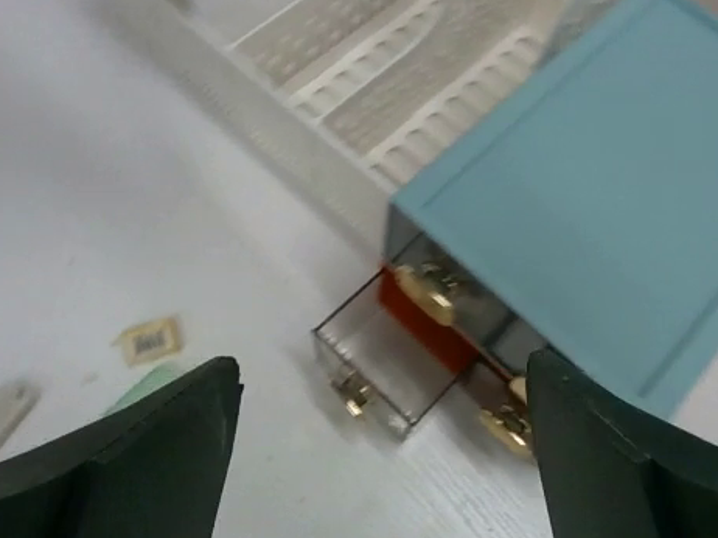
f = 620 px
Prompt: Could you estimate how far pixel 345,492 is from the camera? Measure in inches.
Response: 15.0 in

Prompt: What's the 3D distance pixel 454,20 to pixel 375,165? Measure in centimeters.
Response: 11.7 cm

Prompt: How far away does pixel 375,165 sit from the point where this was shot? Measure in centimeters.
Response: 47.2 cm

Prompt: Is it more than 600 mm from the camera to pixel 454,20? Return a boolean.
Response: False

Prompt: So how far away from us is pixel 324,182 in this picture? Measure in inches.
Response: 17.1 in

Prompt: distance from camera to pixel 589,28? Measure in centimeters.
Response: 34.0 cm

